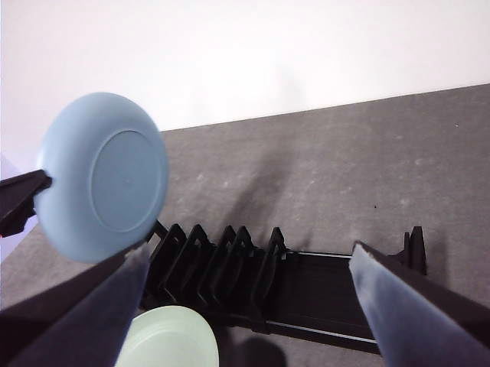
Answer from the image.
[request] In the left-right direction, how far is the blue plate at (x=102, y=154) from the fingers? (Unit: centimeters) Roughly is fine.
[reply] Maybe 15 centimeters to the left.
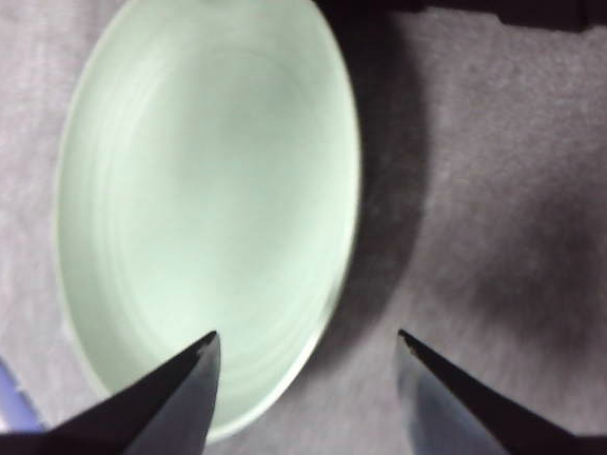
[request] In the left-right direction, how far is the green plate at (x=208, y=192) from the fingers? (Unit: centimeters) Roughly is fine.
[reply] Maybe 5 centimeters to the left.
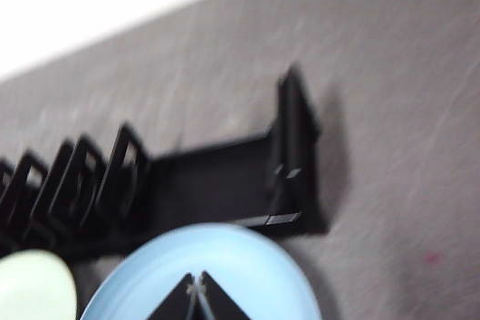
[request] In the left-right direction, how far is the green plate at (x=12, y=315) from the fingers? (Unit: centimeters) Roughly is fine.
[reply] Maybe 19 centimeters to the left.
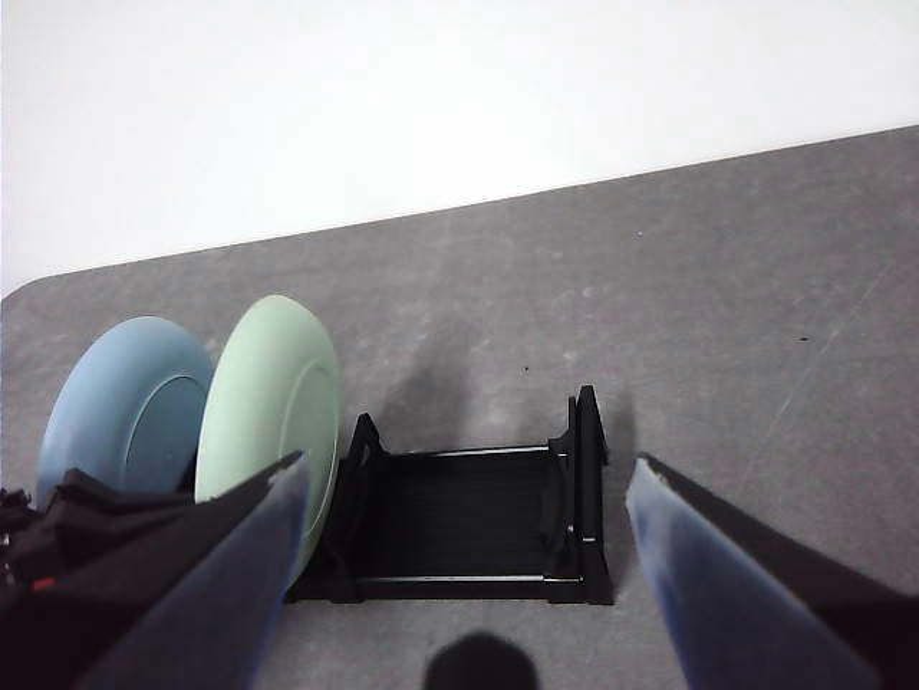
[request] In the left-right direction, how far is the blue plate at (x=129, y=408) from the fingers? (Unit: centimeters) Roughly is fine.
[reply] Maybe 22 centimeters to the left.
